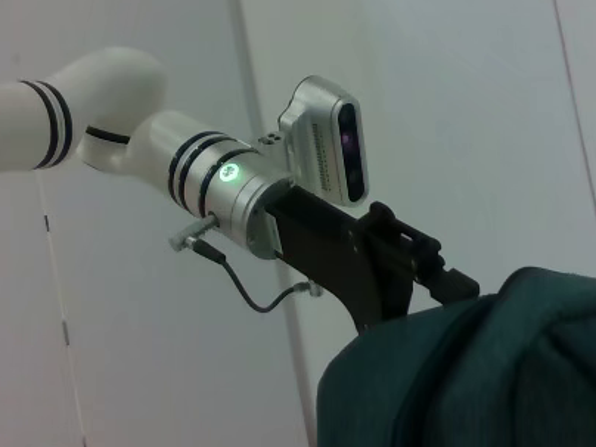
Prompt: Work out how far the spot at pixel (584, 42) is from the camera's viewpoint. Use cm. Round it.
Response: Depth: 78 cm.

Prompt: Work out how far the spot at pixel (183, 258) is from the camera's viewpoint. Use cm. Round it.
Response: Depth: 156 cm.

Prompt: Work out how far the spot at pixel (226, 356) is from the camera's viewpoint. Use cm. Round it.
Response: Depth: 156 cm.

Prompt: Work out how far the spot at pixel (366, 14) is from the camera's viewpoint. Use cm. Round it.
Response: Depth: 115 cm.

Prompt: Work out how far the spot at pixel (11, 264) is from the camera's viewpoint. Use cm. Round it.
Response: Depth: 151 cm.

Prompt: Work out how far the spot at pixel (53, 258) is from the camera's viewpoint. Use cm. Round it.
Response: Depth: 153 cm.

